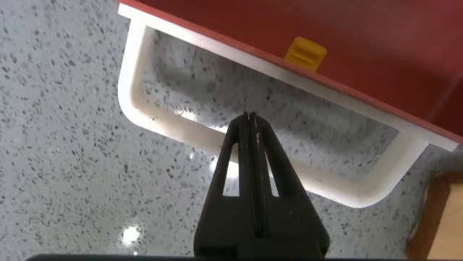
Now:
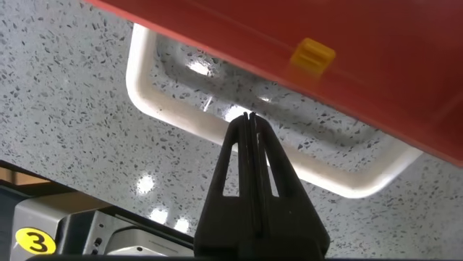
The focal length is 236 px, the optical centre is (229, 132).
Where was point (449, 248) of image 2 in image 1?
out of view
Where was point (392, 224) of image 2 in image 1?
out of view
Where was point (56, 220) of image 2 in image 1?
out of view
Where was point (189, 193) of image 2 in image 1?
out of view
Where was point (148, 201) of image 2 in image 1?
out of view
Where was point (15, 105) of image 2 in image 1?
out of view
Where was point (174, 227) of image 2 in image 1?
out of view
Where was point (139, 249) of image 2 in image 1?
out of view
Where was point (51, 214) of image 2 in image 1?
out of view
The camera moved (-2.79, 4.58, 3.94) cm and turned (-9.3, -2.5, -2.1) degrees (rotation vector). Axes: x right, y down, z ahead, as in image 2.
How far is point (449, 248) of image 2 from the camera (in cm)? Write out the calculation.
In image 1: out of view, so can't triangulate
Depth by eye ≈ 19.7 cm
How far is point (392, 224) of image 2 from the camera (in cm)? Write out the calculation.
In image 1: out of view, so can't triangulate
Depth by eye ≈ 19.1 cm
